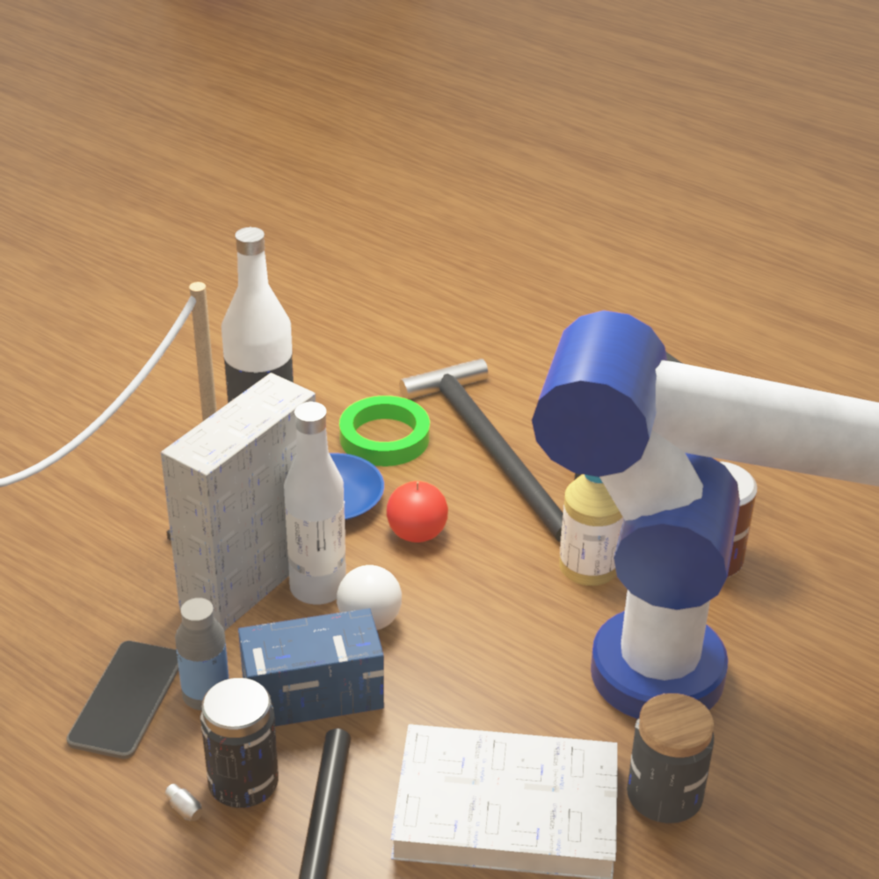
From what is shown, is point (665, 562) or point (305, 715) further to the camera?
point (305, 715)

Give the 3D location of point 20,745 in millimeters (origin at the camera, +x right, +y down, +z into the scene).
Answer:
(-398, 291, 1481)

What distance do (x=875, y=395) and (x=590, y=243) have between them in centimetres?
48.7

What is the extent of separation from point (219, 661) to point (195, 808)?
5.83 inches

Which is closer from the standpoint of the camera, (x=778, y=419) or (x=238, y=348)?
(x=778, y=419)

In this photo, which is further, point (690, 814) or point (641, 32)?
point (641, 32)

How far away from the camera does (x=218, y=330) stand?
2.038 m

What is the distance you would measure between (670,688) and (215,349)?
799 millimetres

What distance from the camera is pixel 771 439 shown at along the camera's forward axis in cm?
139.9

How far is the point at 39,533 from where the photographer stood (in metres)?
1.720

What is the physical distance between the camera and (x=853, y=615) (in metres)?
1.637

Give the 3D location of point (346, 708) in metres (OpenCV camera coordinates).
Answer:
(-0.090, 0.261, 1.511)

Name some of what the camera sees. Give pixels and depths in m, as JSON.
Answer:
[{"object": "ball", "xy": [371, 594], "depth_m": 1.566}, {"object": "box", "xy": [233, 498], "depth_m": 1.526}]

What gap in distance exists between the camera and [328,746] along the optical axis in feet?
4.772

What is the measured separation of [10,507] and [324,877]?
2.087 ft

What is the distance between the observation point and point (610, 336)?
4.453ft

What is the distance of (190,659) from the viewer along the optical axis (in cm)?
147.7

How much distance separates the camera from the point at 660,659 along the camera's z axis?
1.497m
